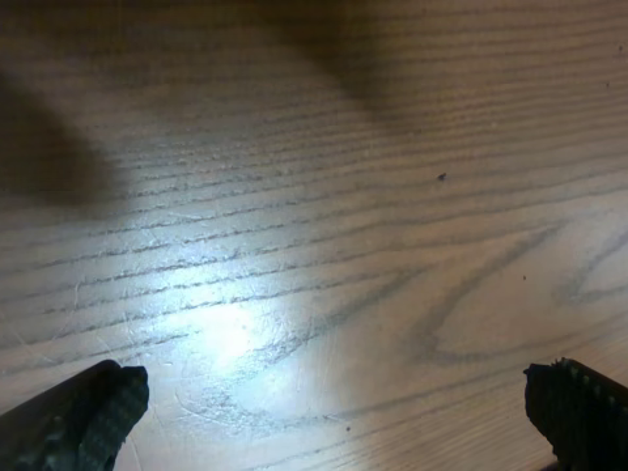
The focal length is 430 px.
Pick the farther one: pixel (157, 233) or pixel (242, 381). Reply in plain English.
It would be pixel (242, 381).
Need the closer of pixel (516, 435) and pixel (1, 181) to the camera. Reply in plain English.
Pixel (1, 181) is nearer.
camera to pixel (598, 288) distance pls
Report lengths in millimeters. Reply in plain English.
Roughly 235mm from the viewpoint.
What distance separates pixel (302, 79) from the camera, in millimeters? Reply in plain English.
Its depth is about 135mm.
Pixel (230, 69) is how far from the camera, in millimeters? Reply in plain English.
127mm or so.
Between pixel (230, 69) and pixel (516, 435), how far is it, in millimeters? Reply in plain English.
They're about 272mm apart.
